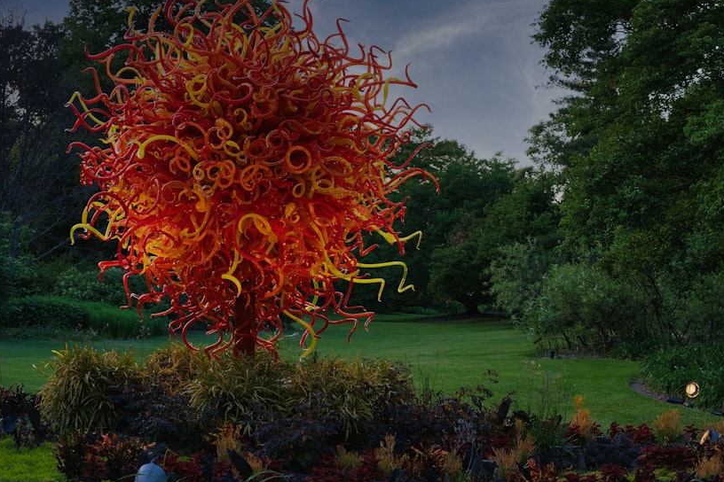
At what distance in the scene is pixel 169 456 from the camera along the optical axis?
501cm

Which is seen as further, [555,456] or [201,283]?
[201,283]

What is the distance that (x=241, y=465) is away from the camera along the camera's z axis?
13.3 ft

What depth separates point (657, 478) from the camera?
15.5ft

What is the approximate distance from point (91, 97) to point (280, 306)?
978 inches

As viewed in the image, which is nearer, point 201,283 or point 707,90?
point 201,283

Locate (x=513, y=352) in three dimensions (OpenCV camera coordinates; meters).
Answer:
(3.46, 2.54, 16.26)

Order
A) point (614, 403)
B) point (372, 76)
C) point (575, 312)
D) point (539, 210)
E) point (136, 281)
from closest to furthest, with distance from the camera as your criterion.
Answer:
point (372, 76), point (614, 403), point (575, 312), point (136, 281), point (539, 210)

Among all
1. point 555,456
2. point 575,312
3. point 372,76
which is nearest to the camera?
point 555,456

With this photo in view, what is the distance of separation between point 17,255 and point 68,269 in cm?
209

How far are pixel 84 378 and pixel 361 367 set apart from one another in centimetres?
228

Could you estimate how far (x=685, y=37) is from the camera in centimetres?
1170

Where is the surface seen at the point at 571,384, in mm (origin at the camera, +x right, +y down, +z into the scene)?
(2995, 2057, 10137)

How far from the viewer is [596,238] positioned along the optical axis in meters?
12.9

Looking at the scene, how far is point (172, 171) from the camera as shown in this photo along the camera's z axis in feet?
18.9

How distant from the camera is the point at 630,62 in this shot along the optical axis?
44.6 feet

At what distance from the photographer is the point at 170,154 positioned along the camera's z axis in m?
5.84

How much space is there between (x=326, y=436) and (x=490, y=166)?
125 ft

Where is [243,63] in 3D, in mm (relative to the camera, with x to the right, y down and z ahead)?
(-929, -1397, 5674)

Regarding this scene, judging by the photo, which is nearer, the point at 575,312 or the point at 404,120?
the point at 404,120

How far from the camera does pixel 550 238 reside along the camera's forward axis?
27749 millimetres

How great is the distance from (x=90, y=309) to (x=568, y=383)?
12021 mm

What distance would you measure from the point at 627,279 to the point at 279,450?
10.9 metres
